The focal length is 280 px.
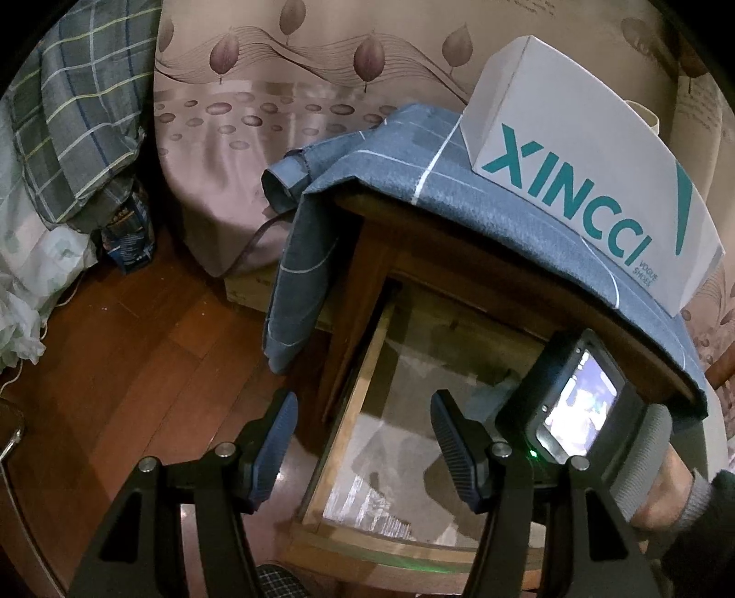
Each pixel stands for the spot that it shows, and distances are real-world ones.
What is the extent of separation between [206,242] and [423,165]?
54.5cm

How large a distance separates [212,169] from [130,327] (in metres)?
0.415

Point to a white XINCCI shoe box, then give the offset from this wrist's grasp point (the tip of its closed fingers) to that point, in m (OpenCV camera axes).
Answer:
[587, 183], offset (0.157, -0.127, 0.003)

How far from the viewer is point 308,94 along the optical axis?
0.353 meters

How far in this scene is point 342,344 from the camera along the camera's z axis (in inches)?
11.42

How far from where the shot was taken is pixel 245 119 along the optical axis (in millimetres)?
387

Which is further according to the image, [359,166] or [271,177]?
[271,177]

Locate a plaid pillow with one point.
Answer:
(77, 120)

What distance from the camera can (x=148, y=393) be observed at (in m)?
0.442

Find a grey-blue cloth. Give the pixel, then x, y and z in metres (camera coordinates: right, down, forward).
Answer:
[367,183], at (0.002, -0.057, 0.112)

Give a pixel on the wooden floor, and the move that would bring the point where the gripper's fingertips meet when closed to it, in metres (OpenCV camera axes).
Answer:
[137, 349], offset (-0.507, 0.039, 0.355)

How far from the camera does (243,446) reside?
0.248 feet

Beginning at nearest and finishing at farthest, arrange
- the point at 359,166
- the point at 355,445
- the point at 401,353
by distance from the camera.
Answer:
the point at 359,166, the point at 355,445, the point at 401,353

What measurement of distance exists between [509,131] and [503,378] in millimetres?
296

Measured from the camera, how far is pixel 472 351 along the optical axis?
0.355 metres

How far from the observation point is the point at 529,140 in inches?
5.22

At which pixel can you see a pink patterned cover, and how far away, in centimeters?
[257, 120], 38.9 centimeters

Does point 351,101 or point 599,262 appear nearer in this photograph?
point 599,262

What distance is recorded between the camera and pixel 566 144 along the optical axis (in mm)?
122

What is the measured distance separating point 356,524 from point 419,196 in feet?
0.853

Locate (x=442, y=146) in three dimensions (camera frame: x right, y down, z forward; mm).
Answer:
(63, -133, 186)

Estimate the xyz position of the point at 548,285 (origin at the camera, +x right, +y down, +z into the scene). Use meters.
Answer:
(0.108, -0.018, 0.138)
